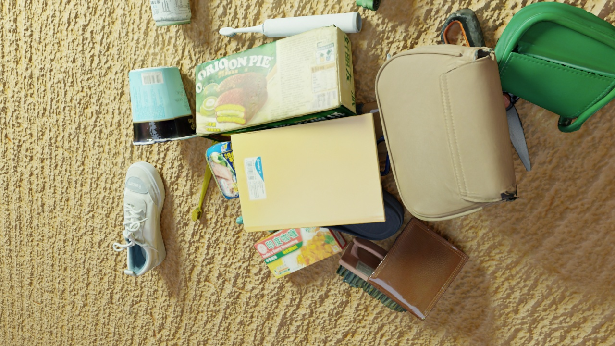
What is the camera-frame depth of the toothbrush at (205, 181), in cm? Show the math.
Edges: (217, 141), (194, 221)
Real span parallel to the image plane ≈ 15.2 cm
Span in pixels = √((217 − 194)² + (221 − 141)²) = 83 px
Focal length ≈ 440 px
Depth = focal length × real span / span in pixels = 440 × 15.2 / 83 = 80.6 cm
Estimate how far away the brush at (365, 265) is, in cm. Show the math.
Edges: (336, 271), (405, 311)
Real span parallel to the image plane ≈ 12.8 cm
Span in pixels = √((405 − 336)² + (311 − 271)²) = 80 px
Depth = focal length × real span / span in pixels = 440 × 12.8 / 80 = 70.4 cm
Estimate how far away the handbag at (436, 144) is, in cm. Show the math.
Edges: (429, 45), (464, 215)
Real span parallel to the image plane ≈ 20.4 cm
Span in pixels = √((464 − 429)² + (215 − 45)²) = 174 px
Depth = focal length × real span / span in pixels = 440 × 20.4 / 174 = 51.6 cm
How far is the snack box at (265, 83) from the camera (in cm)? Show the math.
Edges: (195, 99), (352, 68)
Real span parallel to the image plane ≈ 23.0 cm
Span in pixels = √((352 − 195)² + (99 − 68)²) = 160 px
Depth = focal length × real span / span in pixels = 440 × 23.0 / 160 = 63.2 cm
